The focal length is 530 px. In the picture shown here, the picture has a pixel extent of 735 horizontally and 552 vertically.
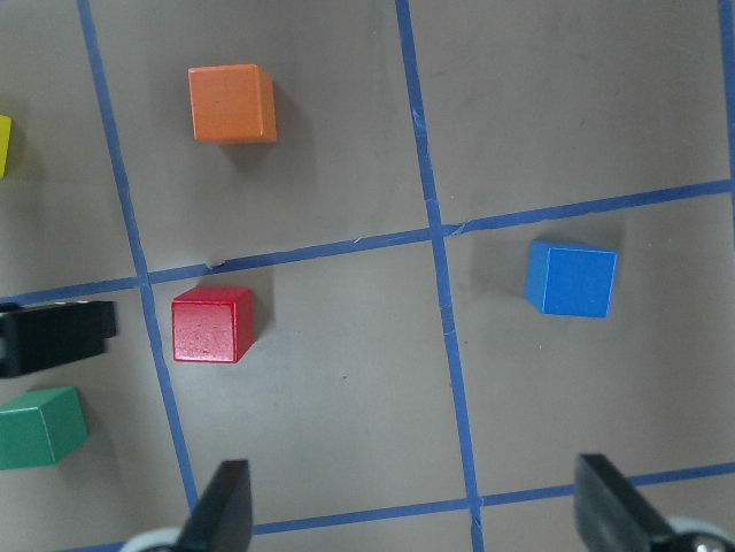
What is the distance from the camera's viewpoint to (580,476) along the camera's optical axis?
143 mm

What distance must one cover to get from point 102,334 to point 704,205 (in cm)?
44.7

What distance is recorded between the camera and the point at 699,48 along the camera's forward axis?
385 millimetres

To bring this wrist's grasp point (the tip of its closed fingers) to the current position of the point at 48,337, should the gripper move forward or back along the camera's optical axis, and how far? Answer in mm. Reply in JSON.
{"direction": "forward", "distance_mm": 151}

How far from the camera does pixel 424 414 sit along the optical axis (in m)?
0.44

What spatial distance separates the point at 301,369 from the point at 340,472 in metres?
0.10

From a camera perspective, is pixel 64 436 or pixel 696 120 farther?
pixel 64 436

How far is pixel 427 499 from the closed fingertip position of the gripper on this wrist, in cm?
32.8

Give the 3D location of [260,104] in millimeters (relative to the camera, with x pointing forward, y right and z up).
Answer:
(354, -76, 112)

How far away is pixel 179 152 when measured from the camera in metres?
0.41

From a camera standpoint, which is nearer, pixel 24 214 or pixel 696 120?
pixel 696 120

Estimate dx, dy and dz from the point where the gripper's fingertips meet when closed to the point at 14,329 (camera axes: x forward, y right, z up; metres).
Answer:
(0.130, -0.208, 0.029)

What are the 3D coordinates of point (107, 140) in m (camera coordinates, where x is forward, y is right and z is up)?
(0.408, -0.206, 0.101)

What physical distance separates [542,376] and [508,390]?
3.0 cm

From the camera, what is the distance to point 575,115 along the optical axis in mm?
396

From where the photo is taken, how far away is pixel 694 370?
0.43 meters

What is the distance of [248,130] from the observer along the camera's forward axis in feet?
1.18

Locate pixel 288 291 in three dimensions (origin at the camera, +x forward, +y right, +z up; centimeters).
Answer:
(42.7, -6.9, -1.5)

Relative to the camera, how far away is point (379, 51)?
0.39 metres

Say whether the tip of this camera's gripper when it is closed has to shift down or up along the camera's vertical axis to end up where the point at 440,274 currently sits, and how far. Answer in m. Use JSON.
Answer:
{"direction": "up", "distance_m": 0.059}

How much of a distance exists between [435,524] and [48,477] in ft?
1.12

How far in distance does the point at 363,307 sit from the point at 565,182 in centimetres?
18.4

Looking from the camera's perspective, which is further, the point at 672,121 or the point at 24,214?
the point at 24,214

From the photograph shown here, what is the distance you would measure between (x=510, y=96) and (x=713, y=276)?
0.701 ft

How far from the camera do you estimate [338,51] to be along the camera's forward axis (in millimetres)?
392
